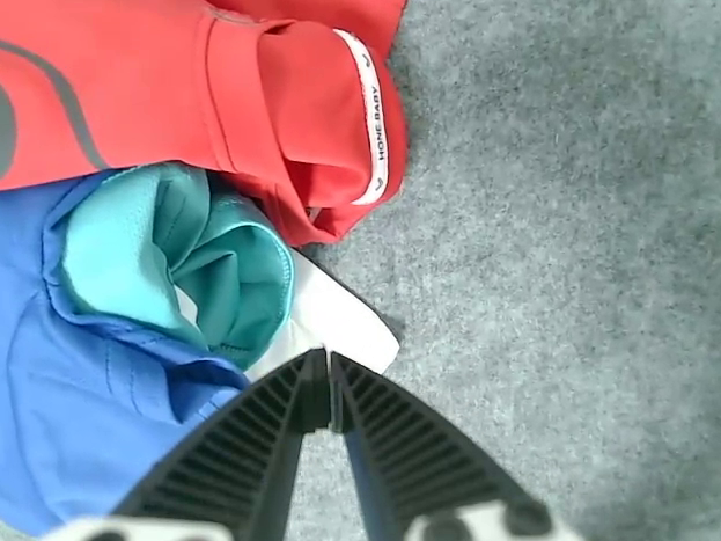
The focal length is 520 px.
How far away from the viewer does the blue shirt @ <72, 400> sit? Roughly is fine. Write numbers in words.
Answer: Seven inches.
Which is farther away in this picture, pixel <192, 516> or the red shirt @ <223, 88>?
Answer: The red shirt @ <223, 88>.
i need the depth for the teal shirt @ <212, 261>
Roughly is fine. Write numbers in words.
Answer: Eight inches.
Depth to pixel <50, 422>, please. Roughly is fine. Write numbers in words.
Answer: Seven inches.
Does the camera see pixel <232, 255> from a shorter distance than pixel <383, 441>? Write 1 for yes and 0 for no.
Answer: 0
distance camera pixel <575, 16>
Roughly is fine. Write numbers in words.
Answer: Nine inches.
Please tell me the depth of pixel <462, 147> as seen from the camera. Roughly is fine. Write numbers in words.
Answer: Nine inches.
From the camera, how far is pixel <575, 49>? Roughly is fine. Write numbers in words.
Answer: Nine inches.
